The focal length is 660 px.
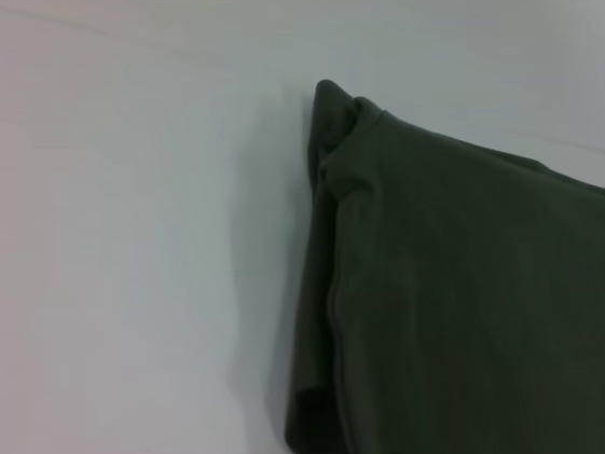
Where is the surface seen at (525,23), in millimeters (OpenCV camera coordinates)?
(162, -148, 487)

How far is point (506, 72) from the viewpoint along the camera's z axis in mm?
429

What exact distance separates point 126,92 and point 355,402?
0.159m

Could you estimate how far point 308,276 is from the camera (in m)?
0.254

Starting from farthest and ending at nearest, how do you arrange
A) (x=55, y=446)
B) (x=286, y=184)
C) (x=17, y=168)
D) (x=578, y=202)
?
(x=578, y=202)
(x=286, y=184)
(x=17, y=168)
(x=55, y=446)

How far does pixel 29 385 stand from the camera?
0.191 meters

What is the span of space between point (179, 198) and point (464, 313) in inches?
4.94

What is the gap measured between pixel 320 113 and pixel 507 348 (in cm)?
13.7

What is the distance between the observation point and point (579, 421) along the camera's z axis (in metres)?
0.265

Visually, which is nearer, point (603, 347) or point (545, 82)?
point (603, 347)

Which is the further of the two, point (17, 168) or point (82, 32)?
point (82, 32)

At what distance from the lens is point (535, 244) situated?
323 mm

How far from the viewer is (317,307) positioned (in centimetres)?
24.3

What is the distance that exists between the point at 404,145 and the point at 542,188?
86mm

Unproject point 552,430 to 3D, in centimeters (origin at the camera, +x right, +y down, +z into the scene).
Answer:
(9.5, 7.8, 25.6)

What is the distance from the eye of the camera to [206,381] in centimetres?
21.5

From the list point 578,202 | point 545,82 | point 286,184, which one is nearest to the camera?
point 286,184

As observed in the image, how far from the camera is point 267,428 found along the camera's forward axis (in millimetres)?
214

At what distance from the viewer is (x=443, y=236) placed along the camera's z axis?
29.8 cm

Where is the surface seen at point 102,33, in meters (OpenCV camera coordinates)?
(-0.089, -0.086, 0.294)

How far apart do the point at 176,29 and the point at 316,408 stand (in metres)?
0.195

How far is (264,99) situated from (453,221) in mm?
106

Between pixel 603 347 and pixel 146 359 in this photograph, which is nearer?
pixel 146 359
